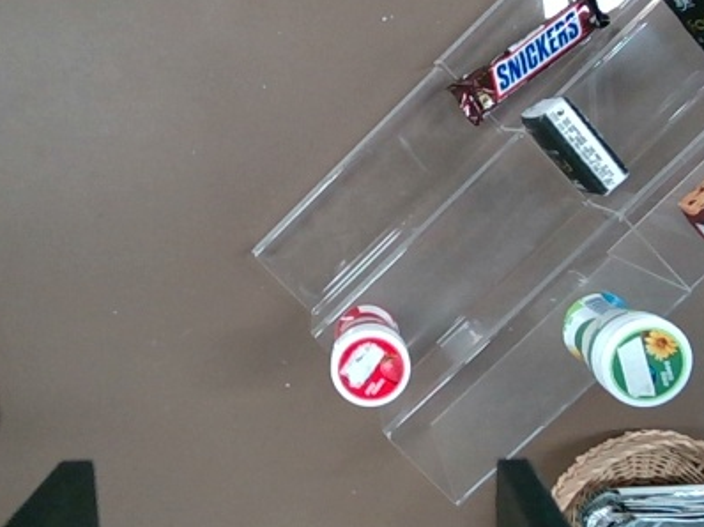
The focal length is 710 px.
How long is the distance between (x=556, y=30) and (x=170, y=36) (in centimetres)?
32.0

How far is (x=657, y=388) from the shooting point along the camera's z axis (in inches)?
15.38

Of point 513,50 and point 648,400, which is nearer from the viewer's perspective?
point 648,400

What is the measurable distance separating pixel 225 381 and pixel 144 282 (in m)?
0.116

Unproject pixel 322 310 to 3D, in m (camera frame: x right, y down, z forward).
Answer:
(-0.026, 0.041, 0.619)

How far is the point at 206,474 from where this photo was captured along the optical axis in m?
0.657

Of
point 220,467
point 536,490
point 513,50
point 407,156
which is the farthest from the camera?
point 220,467

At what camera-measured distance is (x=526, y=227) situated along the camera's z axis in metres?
0.619

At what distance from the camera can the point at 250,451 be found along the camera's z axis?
0.653 m

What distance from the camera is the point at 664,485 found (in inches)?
24.43

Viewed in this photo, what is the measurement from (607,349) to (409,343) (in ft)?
0.845

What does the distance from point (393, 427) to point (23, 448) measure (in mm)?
341

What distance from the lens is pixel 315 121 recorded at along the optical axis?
609mm

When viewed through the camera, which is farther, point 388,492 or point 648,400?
point 388,492

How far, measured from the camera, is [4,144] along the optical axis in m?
0.614

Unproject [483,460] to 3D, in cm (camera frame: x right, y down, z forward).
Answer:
(10.5, 15.8, 57.4)

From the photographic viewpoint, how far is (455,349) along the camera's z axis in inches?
23.95

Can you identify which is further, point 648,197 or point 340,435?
point 340,435

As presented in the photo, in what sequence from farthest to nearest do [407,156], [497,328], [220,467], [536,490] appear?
[220,467], [407,156], [497,328], [536,490]

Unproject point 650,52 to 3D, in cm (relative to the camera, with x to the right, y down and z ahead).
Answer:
(25.2, -17.9, 59.0)

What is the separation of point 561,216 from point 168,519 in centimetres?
45.2

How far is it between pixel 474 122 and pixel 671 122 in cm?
18.5

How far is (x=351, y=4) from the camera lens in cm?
59.2
